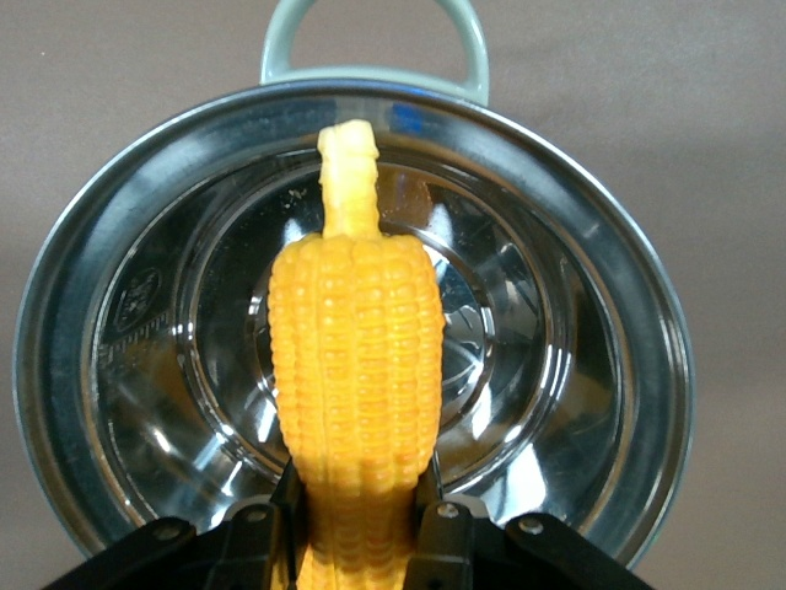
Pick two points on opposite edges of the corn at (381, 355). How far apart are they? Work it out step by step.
True size ~ 4.6 cm
Edge pixels: (273, 355), (441, 355)
Size in pixels = 441 - 273 = 168 px
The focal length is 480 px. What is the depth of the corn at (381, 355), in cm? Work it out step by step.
Depth = focal length * true size / size in pixels = 480 * 4.6 / 168 = 13.1 cm
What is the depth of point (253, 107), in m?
0.141
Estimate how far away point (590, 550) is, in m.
0.099
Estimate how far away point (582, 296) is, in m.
0.190
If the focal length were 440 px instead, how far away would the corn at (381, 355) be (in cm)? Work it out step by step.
Depth = focal length * true size / size in pixels = 440 * 4.6 / 168 = 12.0 cm
